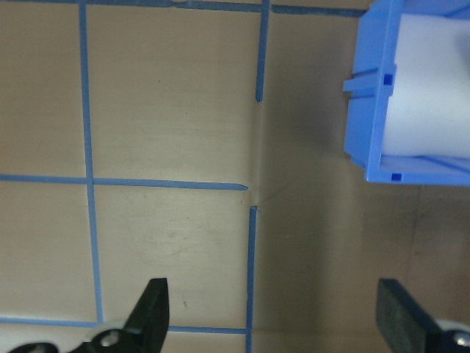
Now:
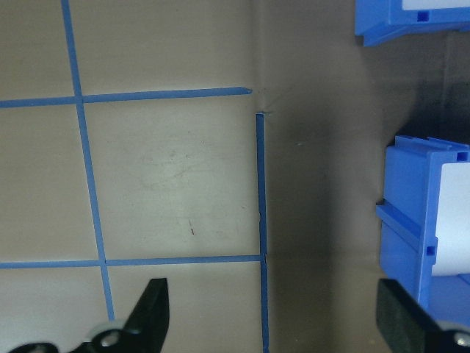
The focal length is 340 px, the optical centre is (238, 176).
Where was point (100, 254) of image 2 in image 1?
[98, 317]
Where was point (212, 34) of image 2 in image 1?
[216, 136]
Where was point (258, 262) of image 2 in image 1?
[243, 335]
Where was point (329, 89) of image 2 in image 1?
[317, 192]
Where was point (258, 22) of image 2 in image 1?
[258, 130]
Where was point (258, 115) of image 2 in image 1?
[251, 209]
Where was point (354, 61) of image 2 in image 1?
[341, 170]
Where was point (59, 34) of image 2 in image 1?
[77, 124]
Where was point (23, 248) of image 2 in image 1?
[27, 305]
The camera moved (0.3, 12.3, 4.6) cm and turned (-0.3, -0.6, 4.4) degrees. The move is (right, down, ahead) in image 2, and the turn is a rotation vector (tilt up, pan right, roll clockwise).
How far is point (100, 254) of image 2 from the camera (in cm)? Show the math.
Match in image 1: (98, 317)
Lens distortion: small
With the camera's turn undone = (98, 317) rotated by (0.3, 0.6, -4.4) degrees = (114, 324)
Shift in y = 324 - 254 = 70 px
Pixels from centre = 324 - 176 = 148 px
Depth = (focal length * move down - pixels from centre * move ahead) / shift = (340 * 12.3 - 148 * 4.6) / 70 = (4182 - 680.8) / 70 = 3501.2 / 70 = 50.0 cm
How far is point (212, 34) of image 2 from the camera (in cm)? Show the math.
Match in image 1: (216, 136)
Lens distortion: small
With the camera's turn undone = (216, 136) rotated by (0.3, 0.6, -4.4) degrees = (216, 136)
Shift in y = 136 - 34 = 102 px
Pixels from centre = 136 - 176 = -40 px
Depth = (focal length * move down - pixels from centre * move ahead) / shift = (340 * 12.3 - (-40) * 4.6) / 102 = (4182 - (-184)) / 102 = 4366 / 102 = 42.8 cm
